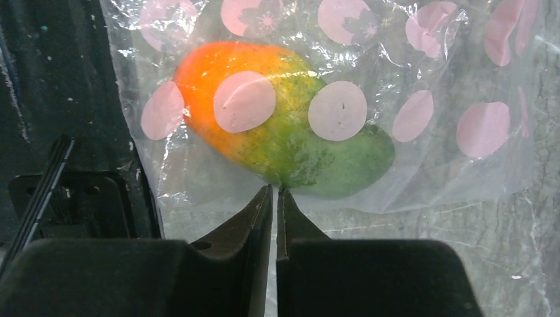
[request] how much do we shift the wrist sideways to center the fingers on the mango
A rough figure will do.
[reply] Right 0.02 m
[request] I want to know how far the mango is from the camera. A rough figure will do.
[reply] 0.14 m
